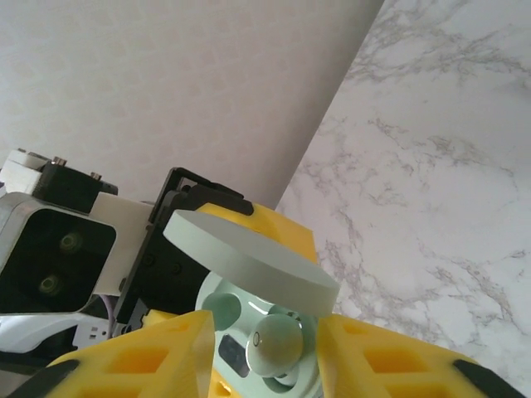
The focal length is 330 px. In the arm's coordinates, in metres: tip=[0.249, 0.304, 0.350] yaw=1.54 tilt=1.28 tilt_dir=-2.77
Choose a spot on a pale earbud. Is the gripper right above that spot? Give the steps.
Pale earbud: at (274, 350)
Spot straight below the gripper: (280, 328)
Gap right in the image: about -0.003 m
Gap up in the image: about -0.005 m
Image right, in the arm's axes = (cos(yaw), sin(yaw)) = (cos(1.54), sin(1.54)) = (0.031, 1.000)
Image up, in the arm's axes = (-sin(yaw), cos(yaw)) = (-1.000, 0.031)
Move = gap right * image right + gap up * image up = -0.003 * (0.031, 1.000) + (-0.005) * (-1.000, 0.031) = (0.005, -0.003) m
Goal = tip + move = (0.249, 0.304) + (0.005, -0.003) = (0.254, 0.301) m
Length of the move = sqrt(0.005^2 + (-0.003)^2) = 0.006 m
Lined up (within 0.02 m)? 0.006 < 0.02, so yes
